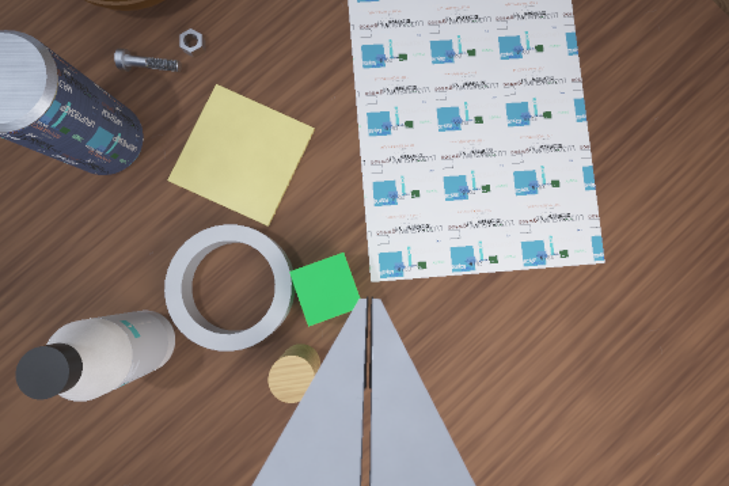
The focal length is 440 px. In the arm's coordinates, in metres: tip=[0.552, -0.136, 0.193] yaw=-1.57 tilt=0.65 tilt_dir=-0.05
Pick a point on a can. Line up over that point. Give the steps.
Can: pixel (42, 103)
Where the gripper would land if it went straight down: (358, 291)
Offset right in the image ≈ -0.199 m
Offset up in the image ≈ 0.113 m
Image right, in the arm's axes = (cos(yaw), sin(yaw)) = (cos(-1.57), sin(-1.57)) = (0.001, -1.000)
Image up, in the arm's axes = (-sin(yaw), cos(yaw)) = (1.000, 0.001)
Move = offset right × image right + offset up × image up = -0.199 × (0.001, -1.000) + 0.113 × (1.000, 0.001) = (0.113, 0.199) m
New position = tip + move = (0.552, -0.136) + (0.113, 0.199) = (0.665, 0.063) m
Length of the move = √(0.113² + 0.199²) = 0.229 m
Lined up before moving (within 0.02 m)? 0.229 ≥ 0.02, so no
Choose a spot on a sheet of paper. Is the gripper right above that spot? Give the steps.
Sheet of paper: pixel (471, 117)
Where the gripper would land if it went straight down: (358, 291)
Offset right in the image ≈ 0.099 m
Offset up in the image ≈ 0.160 m
Image right, in the arm's axes = (cos(yaw), sin(yaw)) = (cos(-1.57), sin(-1.57)) = (0.001, -1.000)
Image up, in the arm's axes = (-sin(yaw), cos(yaw)) = (1.000, 0.001)
Move = offset right × image right + offset up × image up = 0.099 × (0.001, -1.000) + 0.160 × (1.000, 0.001) = (0.160, -0.099) m
New position = tip + move = (0.552, -0.136) + (0.160, -0.099) = (0.712, -0.235) m
Length of the move = √(0.160² + (-0.099)²) = 0.188 m
Lined up (within 0.02 m)? 0.188 ≥ 0.02, so no
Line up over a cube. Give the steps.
Cube: pixel (325, 288)
Where the gripper would land if it went straight down: (358, 291)
Offset right in the image ≈ -0.027 m
Offset up in the image ≈ 0.003 m
Image right, in the arm's axes = (cos(yaw), sin(yaw)) = (cos(-1.57), sin(-1.57)) = (0.001, -1.000)
Image up, in the arm's axes = (-sin(yaw), cos(yaw)) = (1.000, 0.001)
Move = offset right × image right + offset up × image up = -0.027 × (0.001, -1.000) + 0.003 × (1.000, 0.001) = (0.003, 0.027) m
New position = tip + move = (0.552, -0.136) + (0.003, 0.027) = (0.555, -0.109) m
Length of the move = √(0.003² + 0.027²) = 0.027 m
Lined up before moving (within 0.02 m)? 0.027 ≥ 0.02, so no
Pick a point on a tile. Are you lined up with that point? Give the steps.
Tile: pixel (242, 155)
Where the gripper would land if it went straight down: (358, 291)
Offset right in the image ≈ -0.106 m
Offset up in the image ≈ 0.117 m
Image right, in the arm's axes = (cos(yaw), sin(yaw)) = (cos(-1.57), sin(-1.57)) = (0.001, -1.000)
Image up, in the arm's axes = (-sin(yaw), cos(yaw)) = (1.000, 0.001)
Move = offset right × image right + offset up × image up = -0.106 × (0.001, -1.000) + 0.117 × (1.000, 0.001) = (0.117, 0.106) m
New position = tip + move = (0.552, -0.136) + (0.117, 0.106) = (0.669, -0.030) m
Length of the move = √(0.117² + 0.106²) = 0.158 m
Lined up (within 0.02 m)? 0.158 ≥ 0.02, so no
